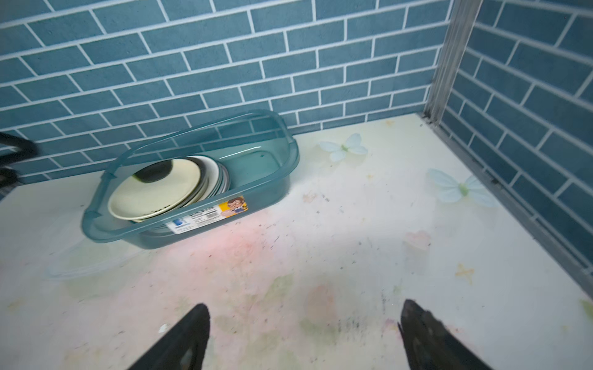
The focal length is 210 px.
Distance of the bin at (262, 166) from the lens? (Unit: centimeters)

Around 49.2 cm

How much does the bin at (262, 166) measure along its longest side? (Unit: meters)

Around 0.369 m

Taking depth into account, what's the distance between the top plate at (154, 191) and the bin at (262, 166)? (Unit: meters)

Around 0.221 m

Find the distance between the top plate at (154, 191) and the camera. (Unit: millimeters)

Around 405 mm

